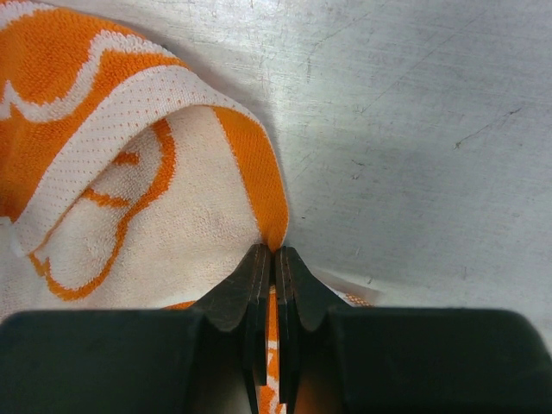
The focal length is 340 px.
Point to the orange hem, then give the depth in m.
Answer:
(259, 185), 0.137 m

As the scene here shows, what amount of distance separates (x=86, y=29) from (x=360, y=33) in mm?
90

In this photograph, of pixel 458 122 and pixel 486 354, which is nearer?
pixel 486 354

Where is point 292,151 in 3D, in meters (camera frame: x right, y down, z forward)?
(0.007, -0.021, 0.131)

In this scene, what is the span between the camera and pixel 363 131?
0.400 ft

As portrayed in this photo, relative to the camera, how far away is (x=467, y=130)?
11.5cm

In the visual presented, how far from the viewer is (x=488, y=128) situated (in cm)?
11.3

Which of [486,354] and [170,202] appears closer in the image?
[486,354]

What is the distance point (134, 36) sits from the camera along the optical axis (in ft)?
0.365

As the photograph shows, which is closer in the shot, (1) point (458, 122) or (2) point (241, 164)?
(1) point (458, 122)

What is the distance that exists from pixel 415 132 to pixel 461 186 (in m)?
0.028

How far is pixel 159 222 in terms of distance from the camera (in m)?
0.148

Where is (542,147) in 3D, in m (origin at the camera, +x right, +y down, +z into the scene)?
(0.090, -0.020, 0.113)

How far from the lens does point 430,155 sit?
0.121 meters

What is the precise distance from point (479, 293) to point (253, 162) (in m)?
0.113

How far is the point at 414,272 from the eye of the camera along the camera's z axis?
0.148 meters

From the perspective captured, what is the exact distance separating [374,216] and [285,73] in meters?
0.065

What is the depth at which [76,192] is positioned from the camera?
0.134 meters
